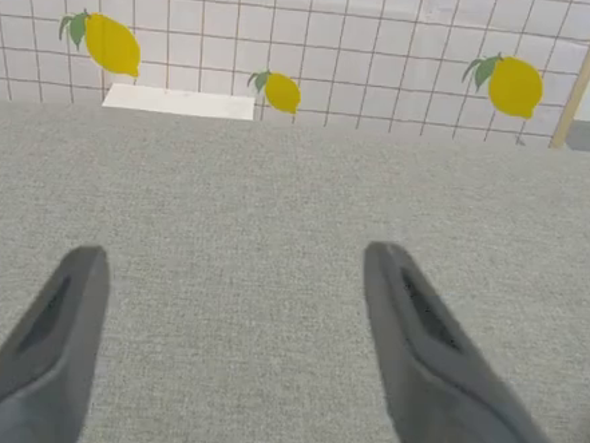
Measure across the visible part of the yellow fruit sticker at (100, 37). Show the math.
Real size ≈ 10.8 cm
Endpoints: (69, 15), (138, 64)
Size in the image = √((138 − 69)² + (64 − 15)²) = 85 px
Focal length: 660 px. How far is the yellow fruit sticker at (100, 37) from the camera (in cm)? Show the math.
Distance from the camera = focal length × real size / size in the image = 660 × 10.8 / 85 = 83.9 cm
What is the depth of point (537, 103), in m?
0.866
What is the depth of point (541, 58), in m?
0.831
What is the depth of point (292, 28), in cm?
84.1
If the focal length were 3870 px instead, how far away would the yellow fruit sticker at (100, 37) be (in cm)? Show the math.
Distance from the camera = focal length × real size / size in the image = 3870 × 10.8 / 85 = 491.7 cm
